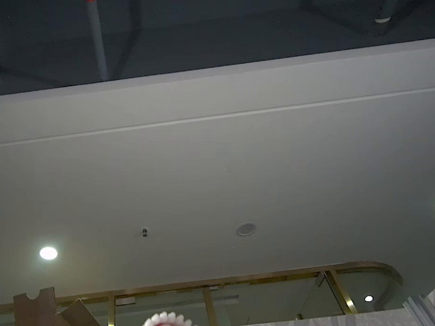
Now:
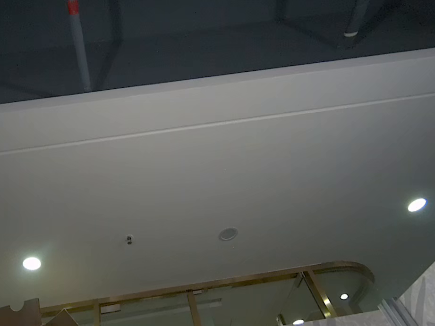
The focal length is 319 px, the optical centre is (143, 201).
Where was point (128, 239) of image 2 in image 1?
[144, 232]
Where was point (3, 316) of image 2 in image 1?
[19, 304]
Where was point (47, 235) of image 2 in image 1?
[62, 226]
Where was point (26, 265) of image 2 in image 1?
[43, 254]
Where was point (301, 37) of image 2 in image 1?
[328, 24]
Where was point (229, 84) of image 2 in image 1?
[249, 73]
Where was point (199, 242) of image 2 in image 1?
[215, 236]
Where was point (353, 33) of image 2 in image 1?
[386, 19]
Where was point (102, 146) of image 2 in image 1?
[118, 137]
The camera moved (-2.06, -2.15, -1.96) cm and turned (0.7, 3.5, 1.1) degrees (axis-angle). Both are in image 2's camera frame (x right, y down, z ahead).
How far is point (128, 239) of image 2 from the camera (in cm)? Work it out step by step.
In image 1: (144, 232)
Lens distortion: small
Without the rotation = (144, 232) rotated by (-0.7, -3.5, -1.1) degrees = (125, 236)
Parallax in x = 125 - 128 = -3 px, too small to triangulate
Estimated depth ≈ 218.9 cm
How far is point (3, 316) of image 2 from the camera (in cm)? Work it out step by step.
In image 1: (19, 304)
Lens distortion: small, but non-square pixels can throw off triangulation
Estimated depth ≈ 196.4 cm
